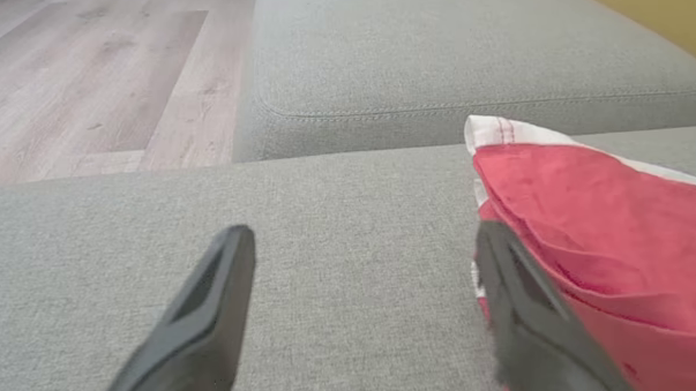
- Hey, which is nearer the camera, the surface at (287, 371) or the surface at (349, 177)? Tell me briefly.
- I'd say the surface at (287, 371).
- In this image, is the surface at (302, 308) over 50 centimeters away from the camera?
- No
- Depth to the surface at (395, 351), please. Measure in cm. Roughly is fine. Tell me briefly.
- 24 centimeters or so.
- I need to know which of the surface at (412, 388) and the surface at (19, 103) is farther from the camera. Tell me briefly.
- The surface at (19, 103) is the more distant one.
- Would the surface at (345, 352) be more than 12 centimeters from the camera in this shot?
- Yes
